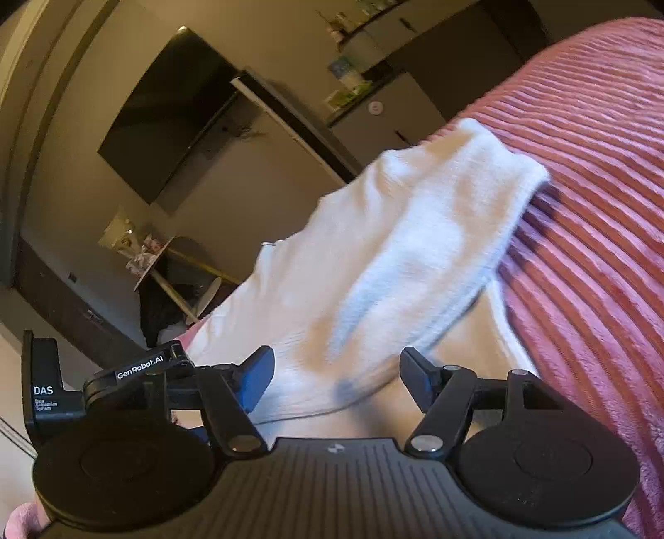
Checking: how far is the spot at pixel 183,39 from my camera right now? approximately 110.7 cm
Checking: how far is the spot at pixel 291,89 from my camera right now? approximately 133.1 cm
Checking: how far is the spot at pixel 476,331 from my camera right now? approximately 15.3 cm
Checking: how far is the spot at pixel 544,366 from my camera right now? approximately 11.6 cm
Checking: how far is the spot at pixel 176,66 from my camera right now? approximately 119.9 cm
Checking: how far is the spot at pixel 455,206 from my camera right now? approximately 18.4 cm
